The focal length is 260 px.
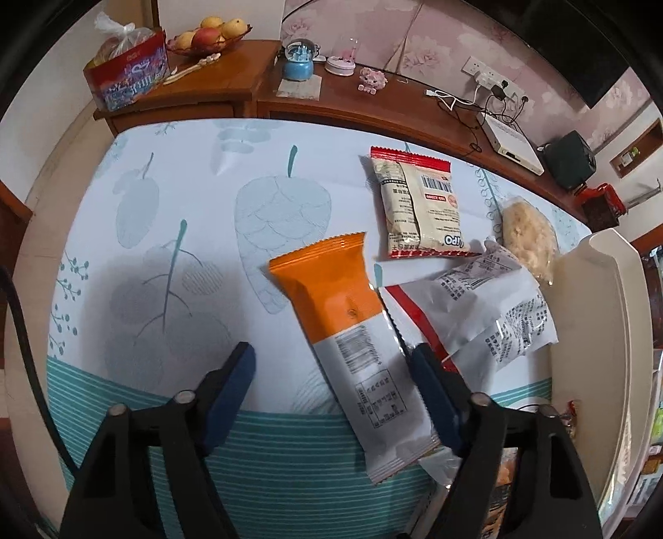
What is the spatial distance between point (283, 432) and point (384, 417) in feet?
0.165

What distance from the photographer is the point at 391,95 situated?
686 mm

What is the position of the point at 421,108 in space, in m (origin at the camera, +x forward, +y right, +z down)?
(0.700, 0.322, -0.606)

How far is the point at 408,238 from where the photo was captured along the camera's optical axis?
5.50 inches

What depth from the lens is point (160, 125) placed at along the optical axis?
0.150 metres

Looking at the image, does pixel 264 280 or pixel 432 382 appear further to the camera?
pixel 264 280

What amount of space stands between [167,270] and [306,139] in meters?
0.130

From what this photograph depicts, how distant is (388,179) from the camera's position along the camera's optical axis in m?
0.152

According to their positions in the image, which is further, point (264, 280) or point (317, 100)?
point (317, 100)

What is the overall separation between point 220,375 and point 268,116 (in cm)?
76.7

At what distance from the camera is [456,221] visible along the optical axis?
0.152 metres

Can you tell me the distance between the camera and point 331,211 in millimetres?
151

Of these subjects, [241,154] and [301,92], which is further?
[301,92]

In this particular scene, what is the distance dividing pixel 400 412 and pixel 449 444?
42mm

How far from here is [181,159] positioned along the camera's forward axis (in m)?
0.143

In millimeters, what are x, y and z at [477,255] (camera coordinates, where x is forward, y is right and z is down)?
(153, 101, -18)

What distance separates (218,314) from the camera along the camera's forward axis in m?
0.121

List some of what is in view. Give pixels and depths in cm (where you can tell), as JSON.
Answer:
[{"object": "white crinkled bag", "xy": [489, 307], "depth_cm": 9.9}, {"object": "wooden sideboard", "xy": [232, 91], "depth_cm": 42.2}, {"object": "red-edged beige packet", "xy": [419, 207], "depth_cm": 14.7}, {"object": "orange-and-white snack packet", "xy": [356, 344], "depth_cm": 11.0}, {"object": "bin", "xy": [597, 314]}]
